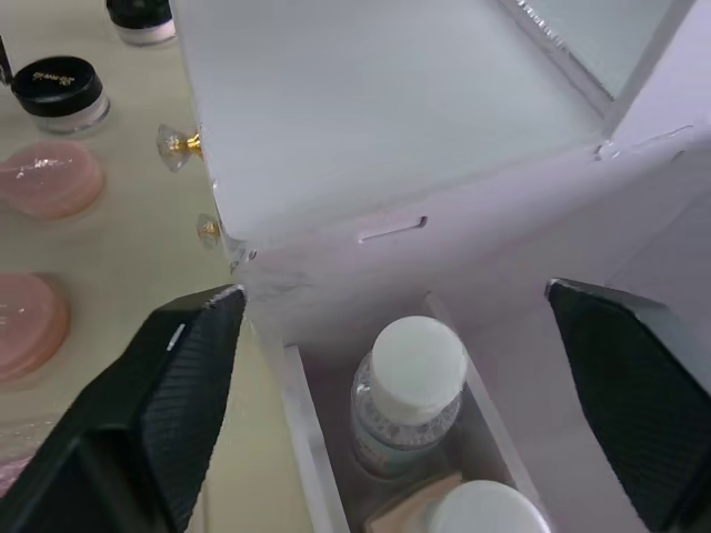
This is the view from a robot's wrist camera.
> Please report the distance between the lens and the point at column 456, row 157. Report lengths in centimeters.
13.9 cm.
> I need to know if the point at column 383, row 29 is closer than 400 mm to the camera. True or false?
True.
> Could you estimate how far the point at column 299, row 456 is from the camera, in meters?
0.150 m.
